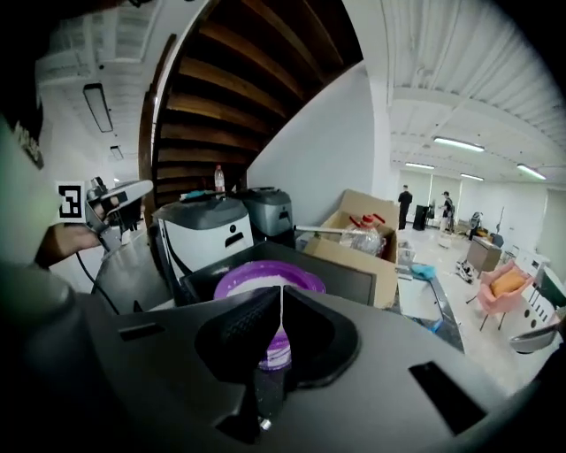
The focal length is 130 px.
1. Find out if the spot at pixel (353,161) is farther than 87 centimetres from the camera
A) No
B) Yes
B
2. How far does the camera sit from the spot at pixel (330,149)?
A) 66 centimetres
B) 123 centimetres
B
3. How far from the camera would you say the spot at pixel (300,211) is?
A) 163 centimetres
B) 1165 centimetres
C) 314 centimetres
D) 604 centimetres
A
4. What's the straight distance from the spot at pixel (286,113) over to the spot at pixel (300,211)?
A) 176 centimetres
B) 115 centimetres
B
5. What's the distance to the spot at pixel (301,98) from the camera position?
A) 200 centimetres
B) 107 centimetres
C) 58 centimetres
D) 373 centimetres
B
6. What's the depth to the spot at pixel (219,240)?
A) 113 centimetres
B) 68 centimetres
B
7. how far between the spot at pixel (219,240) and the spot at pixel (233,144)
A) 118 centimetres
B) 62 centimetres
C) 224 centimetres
A
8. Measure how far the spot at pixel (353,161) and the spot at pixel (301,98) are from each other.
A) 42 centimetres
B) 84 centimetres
B
